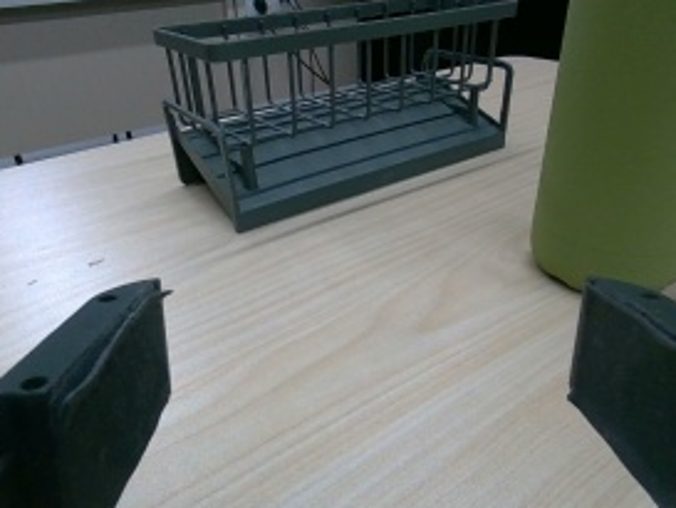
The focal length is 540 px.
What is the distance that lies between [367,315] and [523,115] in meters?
0.35

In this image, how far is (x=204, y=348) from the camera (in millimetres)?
224

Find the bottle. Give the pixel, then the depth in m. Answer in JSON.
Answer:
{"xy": [647, 120], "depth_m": 0.202}

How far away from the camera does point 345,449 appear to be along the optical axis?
176mm

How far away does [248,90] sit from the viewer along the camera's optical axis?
30.7 centimetres

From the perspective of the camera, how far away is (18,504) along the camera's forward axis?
63mm

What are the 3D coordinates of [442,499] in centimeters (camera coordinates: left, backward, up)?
(-3.1, -16.0, -7.4)

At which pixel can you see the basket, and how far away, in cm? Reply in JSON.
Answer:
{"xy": [338, 107], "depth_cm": 40.3}

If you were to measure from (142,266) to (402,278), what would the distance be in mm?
137

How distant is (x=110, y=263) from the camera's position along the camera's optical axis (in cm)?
28.8

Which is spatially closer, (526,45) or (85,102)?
(526,45)

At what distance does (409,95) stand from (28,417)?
0.41m

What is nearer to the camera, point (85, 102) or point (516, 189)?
point (516, 189)

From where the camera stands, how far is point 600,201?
22.4 cm

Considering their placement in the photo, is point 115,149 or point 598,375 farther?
point 115,149

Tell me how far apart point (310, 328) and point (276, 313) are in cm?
2.0

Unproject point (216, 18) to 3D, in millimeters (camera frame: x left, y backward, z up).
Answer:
(357, -1588, 691)

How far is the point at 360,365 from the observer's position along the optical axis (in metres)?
0.21

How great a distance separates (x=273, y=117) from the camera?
38.4 centimetres
